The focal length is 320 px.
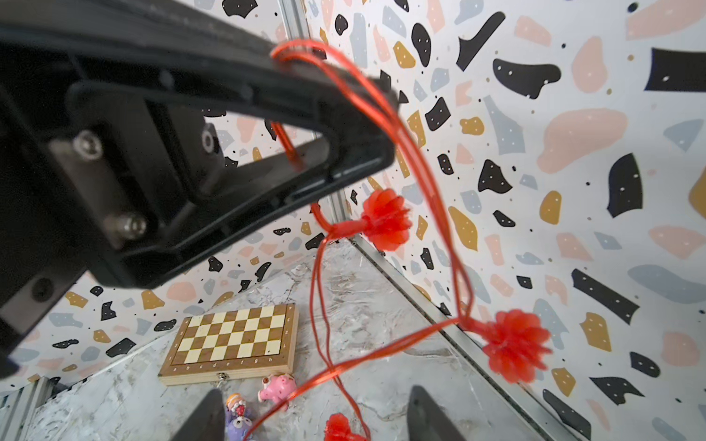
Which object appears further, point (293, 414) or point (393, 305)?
point (393, 305)

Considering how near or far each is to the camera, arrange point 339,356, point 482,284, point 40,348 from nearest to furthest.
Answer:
point 482,284, point 339,356, point 40,348

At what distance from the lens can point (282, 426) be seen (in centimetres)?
45.6

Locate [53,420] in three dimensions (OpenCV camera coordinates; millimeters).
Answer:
(-547, 341, 514)

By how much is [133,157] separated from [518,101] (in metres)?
0.325

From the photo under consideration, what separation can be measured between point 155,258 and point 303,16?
1.970 feet

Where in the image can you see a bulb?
(338, 433)

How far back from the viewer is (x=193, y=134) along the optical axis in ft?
0.287

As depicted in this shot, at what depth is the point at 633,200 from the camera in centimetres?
26.6

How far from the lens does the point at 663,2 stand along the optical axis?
209mm

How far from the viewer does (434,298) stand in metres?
0.594

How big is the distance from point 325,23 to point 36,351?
81.4 centimetres

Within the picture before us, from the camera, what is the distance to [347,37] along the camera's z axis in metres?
0.488

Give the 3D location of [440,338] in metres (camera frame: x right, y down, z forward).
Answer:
(0.139, 0.180, 0.535)

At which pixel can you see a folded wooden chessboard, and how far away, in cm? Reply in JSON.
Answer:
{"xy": [231, 341], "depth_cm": 54.8}

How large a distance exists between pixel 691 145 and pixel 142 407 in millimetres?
732

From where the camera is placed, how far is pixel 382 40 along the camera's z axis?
426 millimetres

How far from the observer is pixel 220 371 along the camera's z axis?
507 millimetres

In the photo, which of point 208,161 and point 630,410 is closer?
point 208,161
